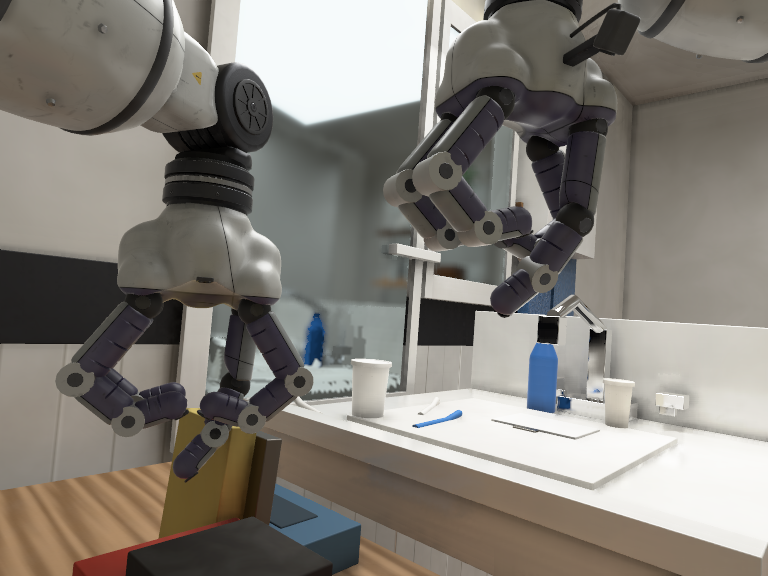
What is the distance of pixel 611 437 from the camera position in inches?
39.05

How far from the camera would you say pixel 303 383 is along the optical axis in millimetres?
484

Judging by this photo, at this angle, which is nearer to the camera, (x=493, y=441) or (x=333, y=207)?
(x=493, y=441)

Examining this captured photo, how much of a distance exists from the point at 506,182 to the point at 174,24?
1.81 meters

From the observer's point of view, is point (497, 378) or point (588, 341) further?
point (497, 378)

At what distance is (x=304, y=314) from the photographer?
51.01 inches

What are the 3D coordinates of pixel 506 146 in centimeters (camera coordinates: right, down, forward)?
(49.3, -56.9, 203.4)

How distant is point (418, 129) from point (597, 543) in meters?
1.41

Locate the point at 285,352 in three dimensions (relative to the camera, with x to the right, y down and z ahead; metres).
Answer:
(-0.093, 0.061, 0.478)

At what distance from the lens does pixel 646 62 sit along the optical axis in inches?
109.47

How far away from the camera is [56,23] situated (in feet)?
0.97

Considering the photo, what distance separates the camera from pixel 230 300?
1.599 feet

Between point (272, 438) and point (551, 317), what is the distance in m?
0.71

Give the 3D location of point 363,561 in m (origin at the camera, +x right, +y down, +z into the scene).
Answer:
(-0.026, 0.352, 0.650)

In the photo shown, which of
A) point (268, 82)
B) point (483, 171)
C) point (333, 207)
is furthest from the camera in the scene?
point (483, 171)

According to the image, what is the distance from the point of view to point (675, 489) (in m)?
0.72

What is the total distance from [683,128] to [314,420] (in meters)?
3.22

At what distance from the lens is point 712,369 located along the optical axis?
46.86 inches

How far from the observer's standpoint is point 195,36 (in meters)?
1.11

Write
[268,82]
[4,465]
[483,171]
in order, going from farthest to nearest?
[483,171] > [268,82] > [4,465]

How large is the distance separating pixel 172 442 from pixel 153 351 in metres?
0.19

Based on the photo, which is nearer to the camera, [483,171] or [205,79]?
[205,79]

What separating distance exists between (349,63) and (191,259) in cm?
112.5
